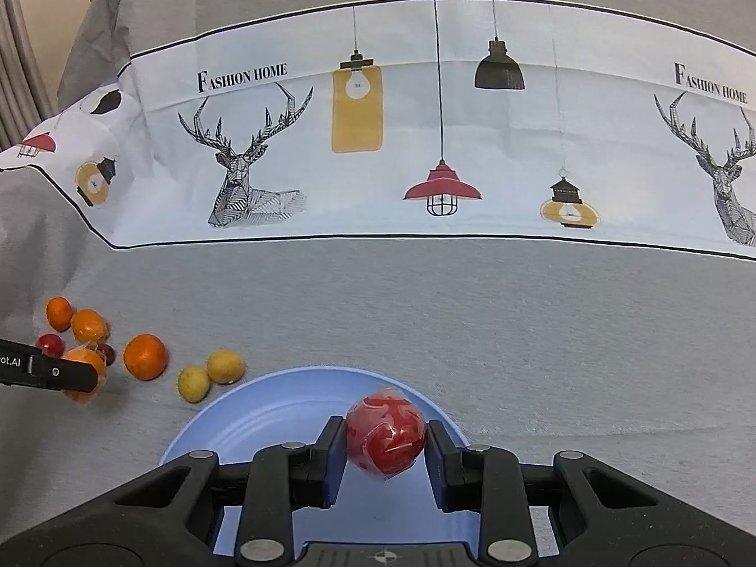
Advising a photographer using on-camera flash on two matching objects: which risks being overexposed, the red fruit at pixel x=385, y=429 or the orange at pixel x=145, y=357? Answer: the red fruit
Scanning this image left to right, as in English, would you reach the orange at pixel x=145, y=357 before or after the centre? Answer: before
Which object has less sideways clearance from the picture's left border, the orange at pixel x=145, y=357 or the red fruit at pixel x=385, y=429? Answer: the orange
